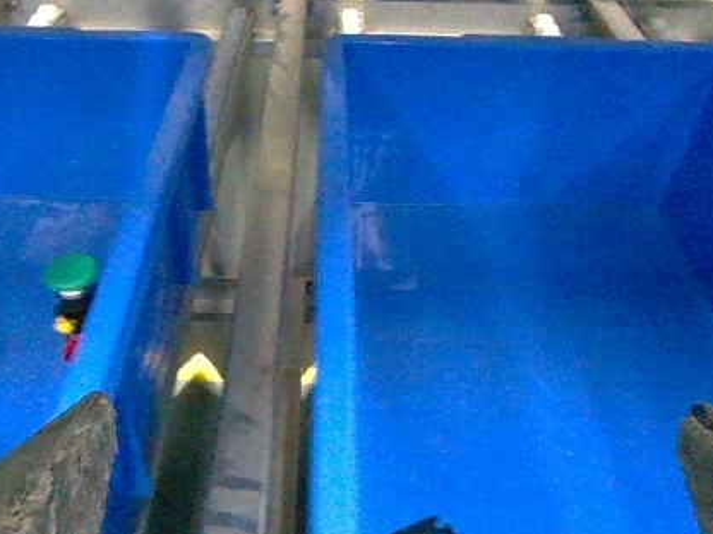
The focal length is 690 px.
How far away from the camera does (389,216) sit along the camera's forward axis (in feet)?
2.26

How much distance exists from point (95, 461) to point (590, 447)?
0.45 meters

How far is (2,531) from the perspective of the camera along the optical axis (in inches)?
2.76

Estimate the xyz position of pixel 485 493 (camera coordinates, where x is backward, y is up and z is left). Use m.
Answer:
(-0.454, -0.150, -0.085)

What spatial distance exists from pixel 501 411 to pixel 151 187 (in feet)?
0.97

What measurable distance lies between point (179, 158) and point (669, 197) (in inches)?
19.16

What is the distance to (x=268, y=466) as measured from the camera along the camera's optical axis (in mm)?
424

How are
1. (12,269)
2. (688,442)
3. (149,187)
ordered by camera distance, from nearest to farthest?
(688,442)
(149,187)
(12,269)

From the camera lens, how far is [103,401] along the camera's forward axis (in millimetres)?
96

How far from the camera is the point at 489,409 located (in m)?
0.51

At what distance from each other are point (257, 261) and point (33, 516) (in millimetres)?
519

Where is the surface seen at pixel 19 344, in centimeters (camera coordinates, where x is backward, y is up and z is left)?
(-51.5, -6.0, 26.0)

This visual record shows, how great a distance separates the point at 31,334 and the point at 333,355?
30.8cm

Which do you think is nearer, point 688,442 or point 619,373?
point 688,442

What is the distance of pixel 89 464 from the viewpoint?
0.09 m

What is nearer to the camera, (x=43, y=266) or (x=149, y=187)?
(x=149, y=187)

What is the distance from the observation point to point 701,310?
59.9 centimetres

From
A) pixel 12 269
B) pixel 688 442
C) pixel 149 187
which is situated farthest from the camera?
pixel 12 269

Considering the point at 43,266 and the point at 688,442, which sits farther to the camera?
the point at 43,266

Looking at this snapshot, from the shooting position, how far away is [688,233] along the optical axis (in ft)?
2.14

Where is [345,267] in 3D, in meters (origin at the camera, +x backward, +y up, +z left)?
(-0.386, 0.000, 0.007)

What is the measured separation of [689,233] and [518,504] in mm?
341

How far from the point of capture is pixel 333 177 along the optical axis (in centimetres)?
45.8
